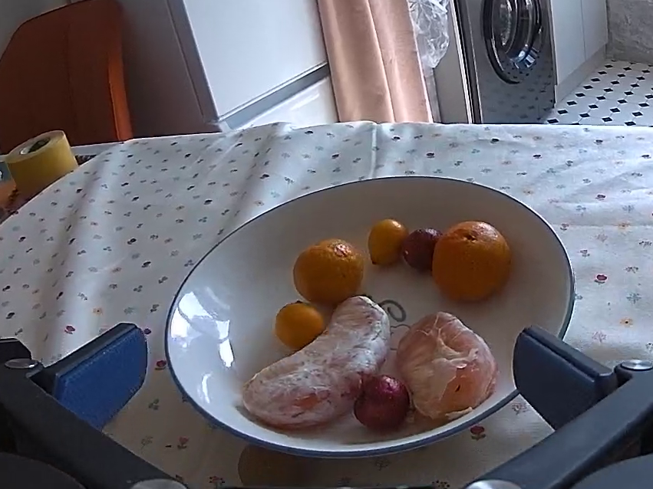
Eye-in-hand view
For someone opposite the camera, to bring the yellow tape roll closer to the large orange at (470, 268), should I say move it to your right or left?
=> Left
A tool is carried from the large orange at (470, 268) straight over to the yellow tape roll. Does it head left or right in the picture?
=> Left
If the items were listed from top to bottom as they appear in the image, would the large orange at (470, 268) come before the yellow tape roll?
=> No
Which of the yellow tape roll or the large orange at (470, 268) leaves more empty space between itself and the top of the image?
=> The large orange
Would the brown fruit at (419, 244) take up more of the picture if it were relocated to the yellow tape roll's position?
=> No
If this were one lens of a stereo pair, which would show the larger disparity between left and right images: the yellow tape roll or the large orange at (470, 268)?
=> The large orange
